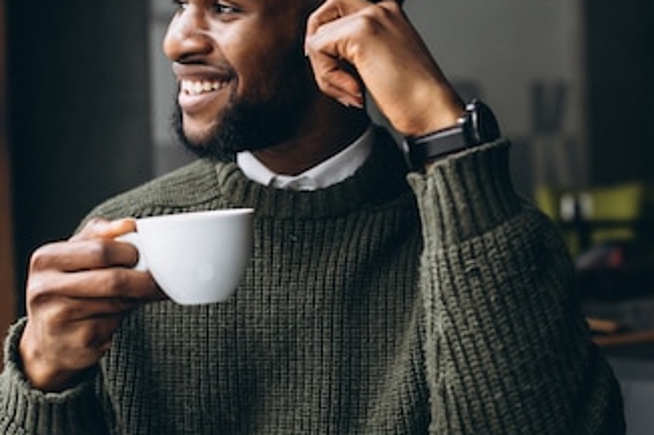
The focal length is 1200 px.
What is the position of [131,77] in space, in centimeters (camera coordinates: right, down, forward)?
(-37, -26, 226)

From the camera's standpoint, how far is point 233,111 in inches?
49.8

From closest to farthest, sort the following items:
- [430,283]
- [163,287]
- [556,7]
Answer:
[163,287] < [430,283] < [556,7]

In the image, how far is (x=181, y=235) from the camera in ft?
2.97

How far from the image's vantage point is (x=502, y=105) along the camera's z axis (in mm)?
8116

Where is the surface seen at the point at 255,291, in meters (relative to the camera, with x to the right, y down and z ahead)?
(-0.07, 0.08, 1.25)

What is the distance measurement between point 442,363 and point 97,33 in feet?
4.27

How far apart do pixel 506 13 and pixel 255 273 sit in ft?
23.6

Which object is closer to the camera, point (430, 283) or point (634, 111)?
point (430, 283)

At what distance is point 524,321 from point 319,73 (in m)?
0.33

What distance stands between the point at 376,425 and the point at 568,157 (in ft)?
24.0

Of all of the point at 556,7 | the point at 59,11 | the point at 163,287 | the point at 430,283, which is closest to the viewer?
the point at 163,287

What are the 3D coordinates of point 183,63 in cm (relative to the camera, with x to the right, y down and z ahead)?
(-15, -16, 128)

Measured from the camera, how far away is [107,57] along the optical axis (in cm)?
221

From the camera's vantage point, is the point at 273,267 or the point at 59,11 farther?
the point at 59,11

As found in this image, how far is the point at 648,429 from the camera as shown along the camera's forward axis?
199 cm

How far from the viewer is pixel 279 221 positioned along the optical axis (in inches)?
50.3

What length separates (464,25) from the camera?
26.5 ft

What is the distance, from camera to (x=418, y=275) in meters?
1.26

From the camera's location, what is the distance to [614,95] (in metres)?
8.34

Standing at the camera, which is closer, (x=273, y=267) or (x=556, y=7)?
(x=273, y=267)

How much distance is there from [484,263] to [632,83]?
7646 millimetres

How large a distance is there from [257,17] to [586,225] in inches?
208
